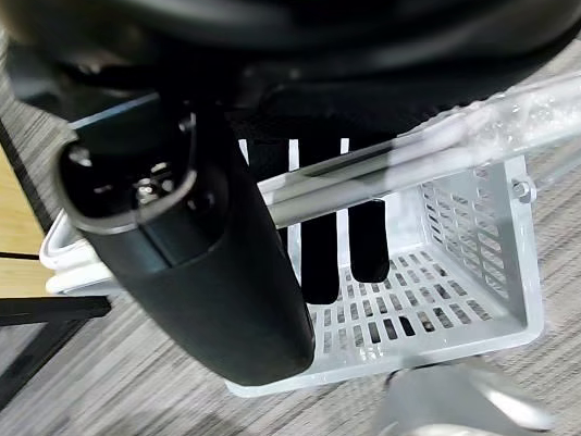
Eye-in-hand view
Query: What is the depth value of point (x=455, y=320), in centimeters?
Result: 27.5 centimeters.
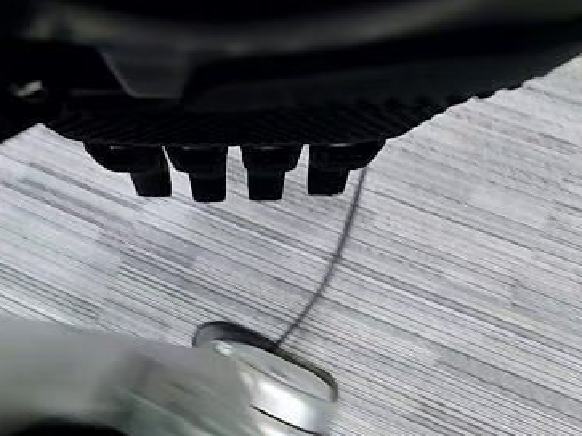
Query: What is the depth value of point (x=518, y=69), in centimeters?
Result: 6.6 centimeters.
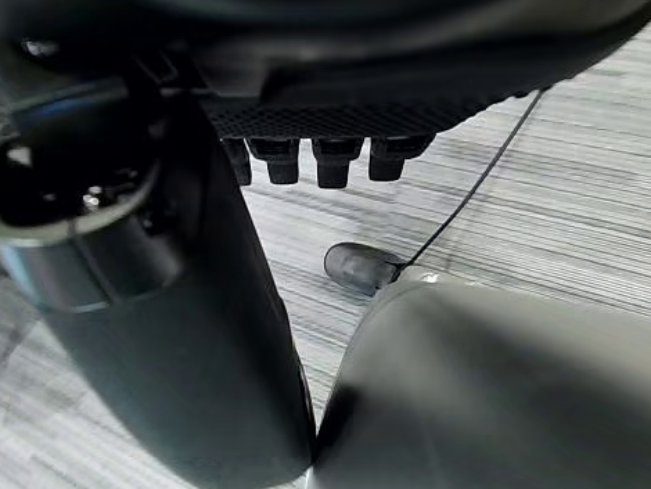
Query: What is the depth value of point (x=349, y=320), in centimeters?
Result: 64.0 centimeters.
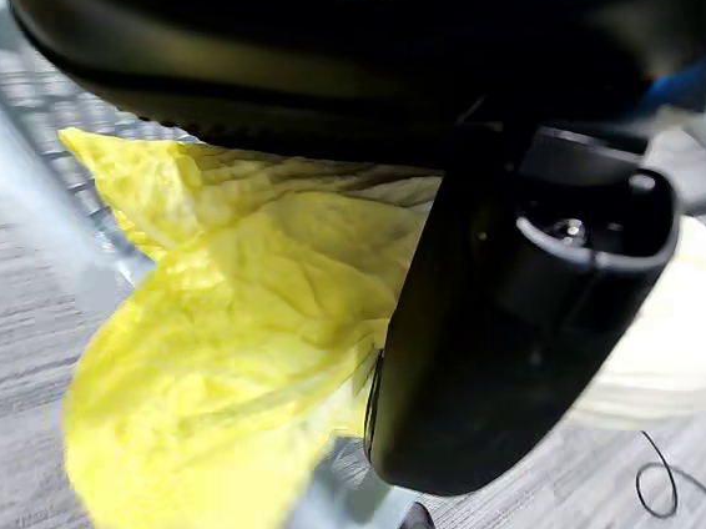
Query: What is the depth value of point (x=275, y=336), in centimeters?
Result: 9.4 centimeters.
